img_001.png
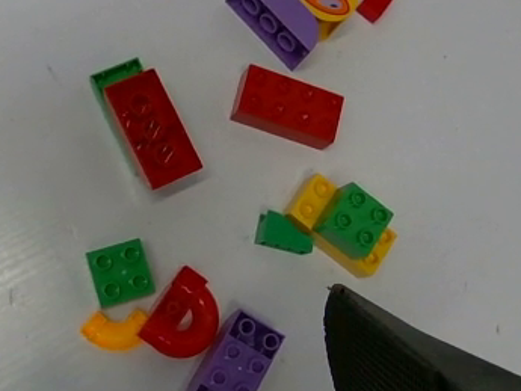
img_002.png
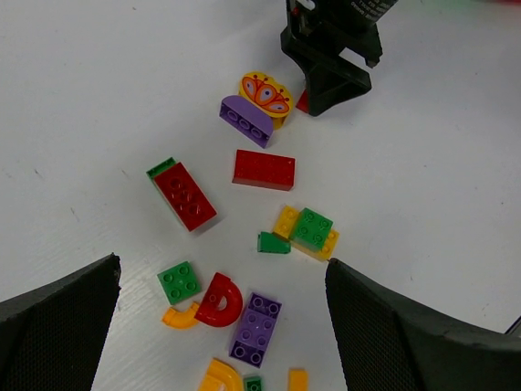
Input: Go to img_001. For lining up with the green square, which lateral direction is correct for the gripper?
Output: left
